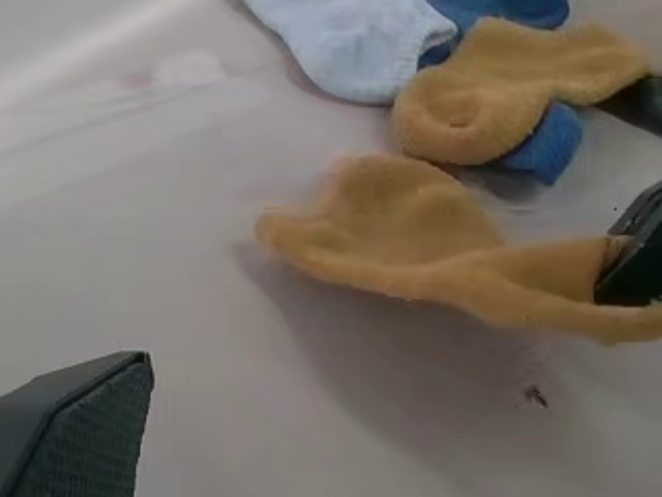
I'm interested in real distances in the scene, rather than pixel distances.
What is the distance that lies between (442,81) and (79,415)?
0.329 meters

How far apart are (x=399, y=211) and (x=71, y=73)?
0.579 ft

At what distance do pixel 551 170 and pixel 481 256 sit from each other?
0.130 m

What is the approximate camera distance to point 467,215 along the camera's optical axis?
0.923 feet

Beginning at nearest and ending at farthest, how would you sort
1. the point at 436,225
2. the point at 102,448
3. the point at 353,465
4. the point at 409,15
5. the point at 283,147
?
the point at 102,448 < the point at 353,465 < the point at 436,225 < the point at 283,147 < the point at 409,15

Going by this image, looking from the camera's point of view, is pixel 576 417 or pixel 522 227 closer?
pixel 576 417

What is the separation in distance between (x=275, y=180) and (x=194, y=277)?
71 mm

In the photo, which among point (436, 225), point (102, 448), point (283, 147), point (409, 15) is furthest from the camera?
point (409, 15)

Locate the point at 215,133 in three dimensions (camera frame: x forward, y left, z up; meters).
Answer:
(0.347, 0.048, 0.048)

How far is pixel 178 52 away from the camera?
0.406 m

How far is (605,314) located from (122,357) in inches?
5.55

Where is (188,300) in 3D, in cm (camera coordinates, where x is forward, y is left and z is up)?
(25.6, 4.4, -1.7)

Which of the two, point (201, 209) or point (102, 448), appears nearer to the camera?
point (102, 448)

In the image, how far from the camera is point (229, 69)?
400 mm

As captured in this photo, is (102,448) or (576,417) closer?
(102,448)

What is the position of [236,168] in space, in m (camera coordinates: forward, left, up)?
(0.326, 0.037, 0.031)

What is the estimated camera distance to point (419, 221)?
0.281 metres

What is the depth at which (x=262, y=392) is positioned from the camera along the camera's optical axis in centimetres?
22.8

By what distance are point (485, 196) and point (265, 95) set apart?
0.377ft

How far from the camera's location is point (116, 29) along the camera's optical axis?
16.36 inches

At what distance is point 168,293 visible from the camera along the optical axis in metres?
0.258

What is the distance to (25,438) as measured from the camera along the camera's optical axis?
0.073m

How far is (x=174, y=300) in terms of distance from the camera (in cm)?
25.5
